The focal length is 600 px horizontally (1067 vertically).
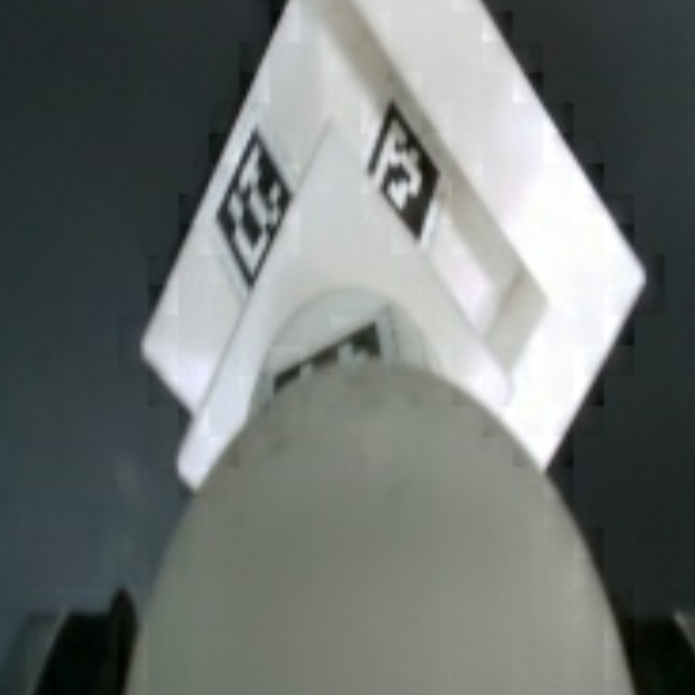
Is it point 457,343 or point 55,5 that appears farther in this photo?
point 55,5

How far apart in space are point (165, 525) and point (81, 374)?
1.59 inches

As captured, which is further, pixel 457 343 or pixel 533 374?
pixel 533 374

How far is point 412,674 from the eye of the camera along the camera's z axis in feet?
0.203

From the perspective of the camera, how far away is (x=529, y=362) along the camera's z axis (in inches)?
6.94

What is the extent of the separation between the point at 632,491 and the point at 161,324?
167mm

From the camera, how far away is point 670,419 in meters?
0.214

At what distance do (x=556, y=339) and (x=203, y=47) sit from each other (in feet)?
0.381

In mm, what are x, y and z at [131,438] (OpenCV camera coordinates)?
(-73, 17, 202)

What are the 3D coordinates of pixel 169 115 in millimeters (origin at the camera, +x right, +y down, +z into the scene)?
(-55, -40, 184)

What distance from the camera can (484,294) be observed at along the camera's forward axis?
189 millimetres

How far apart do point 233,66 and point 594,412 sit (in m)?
0.139

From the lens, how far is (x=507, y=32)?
7.36 inches

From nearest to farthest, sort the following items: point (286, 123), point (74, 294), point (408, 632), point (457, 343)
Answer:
1. point (408, 632)
2. point (457, 343)
3. point (286, 123)
4. point (74, 294)

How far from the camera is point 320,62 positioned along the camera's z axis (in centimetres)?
17.1

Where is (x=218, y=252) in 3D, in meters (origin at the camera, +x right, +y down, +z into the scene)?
(-0.039, -0.016, 0.178)

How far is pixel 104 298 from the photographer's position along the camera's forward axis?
193 mm

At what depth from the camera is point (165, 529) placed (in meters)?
0.209

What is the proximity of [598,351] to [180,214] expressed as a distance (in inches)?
5.09

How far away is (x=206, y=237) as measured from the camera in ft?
0.588

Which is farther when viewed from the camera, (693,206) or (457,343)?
(693,206)

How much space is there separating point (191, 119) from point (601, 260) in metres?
0.124

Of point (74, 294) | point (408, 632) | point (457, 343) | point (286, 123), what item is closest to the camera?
point (408, 632)
